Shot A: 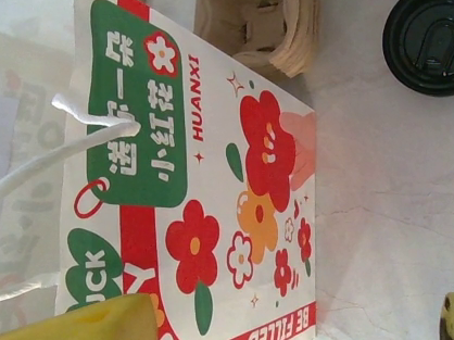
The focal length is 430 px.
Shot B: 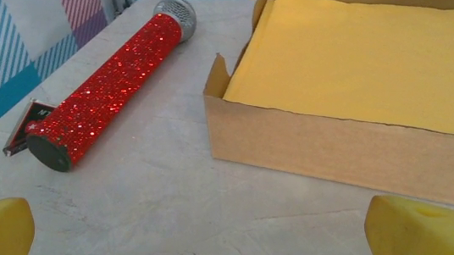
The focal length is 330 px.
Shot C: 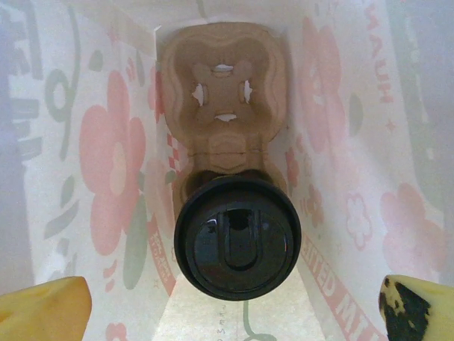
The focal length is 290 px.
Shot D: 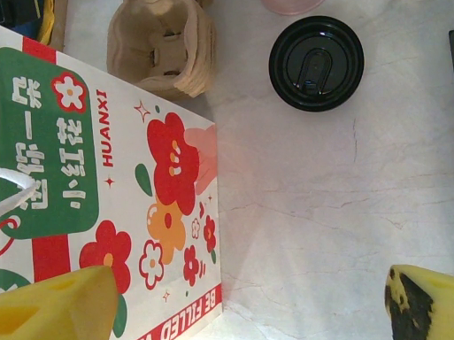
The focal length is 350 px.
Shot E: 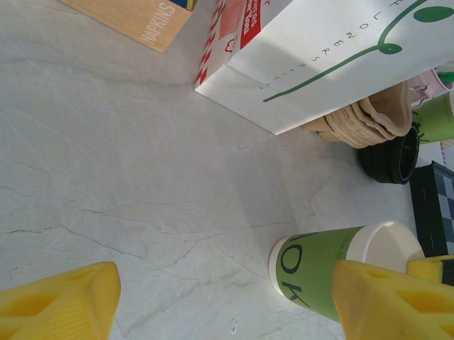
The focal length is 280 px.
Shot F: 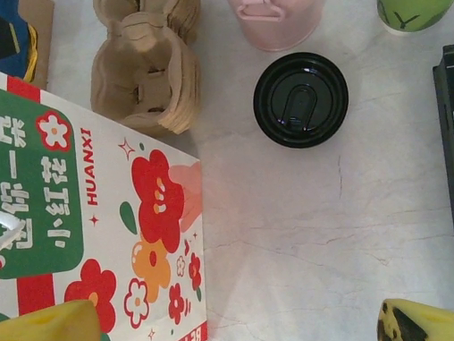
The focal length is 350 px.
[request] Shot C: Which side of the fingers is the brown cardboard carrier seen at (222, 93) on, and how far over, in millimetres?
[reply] 10 left
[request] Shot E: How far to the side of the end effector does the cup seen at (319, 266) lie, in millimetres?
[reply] 74 right
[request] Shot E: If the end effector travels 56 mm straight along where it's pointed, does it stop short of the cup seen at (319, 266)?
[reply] yes
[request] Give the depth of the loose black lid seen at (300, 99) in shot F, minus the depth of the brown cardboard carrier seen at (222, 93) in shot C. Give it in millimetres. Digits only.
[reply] 58
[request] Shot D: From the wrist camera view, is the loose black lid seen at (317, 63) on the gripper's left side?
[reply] no
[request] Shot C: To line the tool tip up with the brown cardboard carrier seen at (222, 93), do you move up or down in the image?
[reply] up
